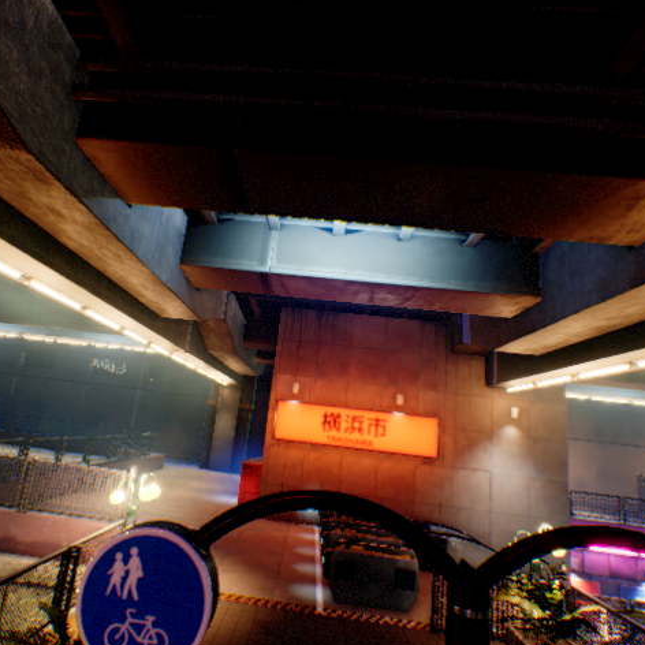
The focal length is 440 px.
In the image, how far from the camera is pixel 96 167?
7184 millimetres

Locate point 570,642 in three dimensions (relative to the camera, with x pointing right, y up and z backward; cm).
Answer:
(447, -582, -828)

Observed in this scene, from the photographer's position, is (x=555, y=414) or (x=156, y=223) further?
(x=555, y=414)

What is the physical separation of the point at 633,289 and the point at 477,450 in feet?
37.8

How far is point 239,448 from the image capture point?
31184 millimetres

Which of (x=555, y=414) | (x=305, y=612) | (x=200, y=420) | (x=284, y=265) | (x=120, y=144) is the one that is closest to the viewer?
(x=120, y=144)

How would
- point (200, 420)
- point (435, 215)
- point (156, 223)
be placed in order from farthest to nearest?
point (200, 420), point (156, 223), point (435, 215)

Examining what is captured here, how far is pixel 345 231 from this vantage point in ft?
39.9

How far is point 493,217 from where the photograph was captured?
7984 mm

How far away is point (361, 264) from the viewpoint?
11952mm

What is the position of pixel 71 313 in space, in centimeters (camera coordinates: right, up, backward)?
(-1366, 50, -2281)

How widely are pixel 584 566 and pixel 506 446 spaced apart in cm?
844

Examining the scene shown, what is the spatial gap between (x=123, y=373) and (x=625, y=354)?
43260 mm

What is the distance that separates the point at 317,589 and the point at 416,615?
2259 mm

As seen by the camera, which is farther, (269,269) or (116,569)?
(269,269)

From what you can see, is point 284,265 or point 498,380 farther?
point 498,380

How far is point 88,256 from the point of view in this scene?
9347 millimetres

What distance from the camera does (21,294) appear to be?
22987 mm

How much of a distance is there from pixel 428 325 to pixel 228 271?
1050 centimetres

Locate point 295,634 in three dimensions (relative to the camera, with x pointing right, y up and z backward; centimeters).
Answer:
(-51, -571, -797)

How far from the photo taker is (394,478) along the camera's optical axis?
18.0 m

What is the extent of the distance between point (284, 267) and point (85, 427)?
3912 cm

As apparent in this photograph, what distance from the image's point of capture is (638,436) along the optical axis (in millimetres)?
43275
